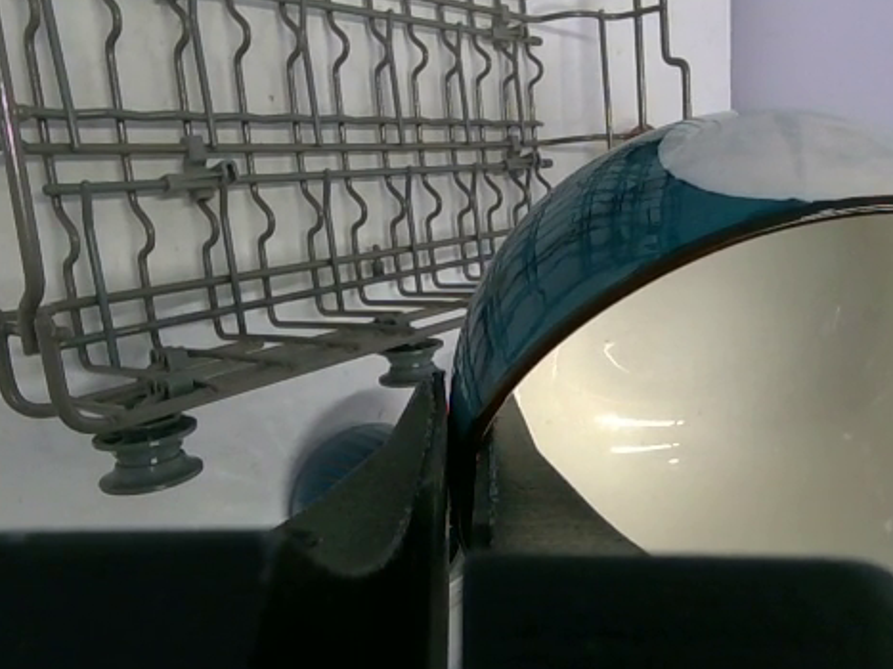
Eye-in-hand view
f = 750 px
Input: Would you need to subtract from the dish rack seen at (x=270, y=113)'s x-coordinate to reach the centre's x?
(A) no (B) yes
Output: A
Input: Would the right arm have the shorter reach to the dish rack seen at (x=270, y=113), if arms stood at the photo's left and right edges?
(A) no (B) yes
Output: A
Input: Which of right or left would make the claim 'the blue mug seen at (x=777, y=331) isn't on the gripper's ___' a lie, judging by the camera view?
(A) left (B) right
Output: B
